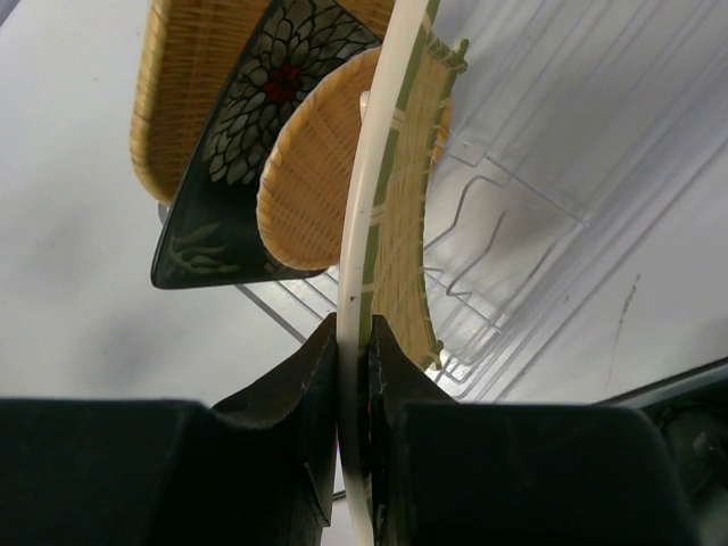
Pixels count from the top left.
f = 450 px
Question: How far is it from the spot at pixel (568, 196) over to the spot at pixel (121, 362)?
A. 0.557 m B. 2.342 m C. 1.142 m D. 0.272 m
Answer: A

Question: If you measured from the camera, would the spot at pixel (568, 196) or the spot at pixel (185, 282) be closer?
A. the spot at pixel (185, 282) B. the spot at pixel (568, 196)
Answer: A

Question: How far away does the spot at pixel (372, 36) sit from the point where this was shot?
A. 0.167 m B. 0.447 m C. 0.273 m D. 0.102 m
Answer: C

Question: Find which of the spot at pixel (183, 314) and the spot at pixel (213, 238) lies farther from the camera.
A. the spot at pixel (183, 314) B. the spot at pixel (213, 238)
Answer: A

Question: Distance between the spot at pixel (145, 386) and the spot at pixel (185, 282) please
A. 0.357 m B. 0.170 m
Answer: A

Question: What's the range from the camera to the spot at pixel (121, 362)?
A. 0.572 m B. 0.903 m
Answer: A

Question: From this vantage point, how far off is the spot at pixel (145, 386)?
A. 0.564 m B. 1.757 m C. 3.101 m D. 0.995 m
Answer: A

